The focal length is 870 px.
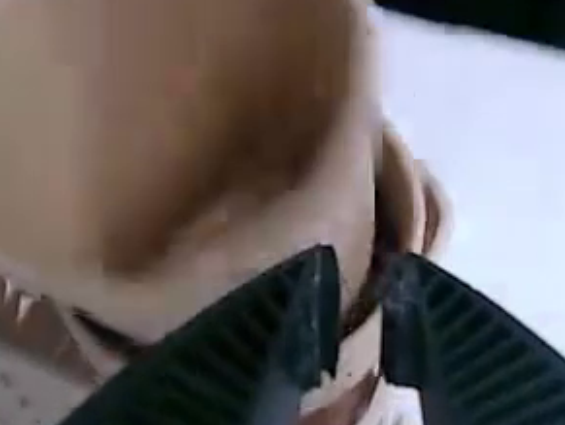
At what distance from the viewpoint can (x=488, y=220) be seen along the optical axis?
1.216ft

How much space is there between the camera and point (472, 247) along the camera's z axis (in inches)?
14.33

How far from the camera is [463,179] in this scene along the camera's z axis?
381mm

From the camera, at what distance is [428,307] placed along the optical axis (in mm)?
118

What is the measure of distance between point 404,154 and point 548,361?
0.08m

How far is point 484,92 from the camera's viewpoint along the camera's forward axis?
40.5cm

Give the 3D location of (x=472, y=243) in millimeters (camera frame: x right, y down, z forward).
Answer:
(80, 13, 365)

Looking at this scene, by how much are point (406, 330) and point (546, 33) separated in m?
0.70

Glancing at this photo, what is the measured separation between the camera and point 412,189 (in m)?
0.17

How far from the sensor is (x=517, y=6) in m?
0.72

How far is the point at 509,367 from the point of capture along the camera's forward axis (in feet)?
0.34

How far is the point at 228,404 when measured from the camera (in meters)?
0.10

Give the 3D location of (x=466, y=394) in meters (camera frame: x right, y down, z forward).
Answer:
(0.021, 0.021, 0.101)

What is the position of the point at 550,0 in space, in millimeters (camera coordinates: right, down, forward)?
(230, -183, 727)
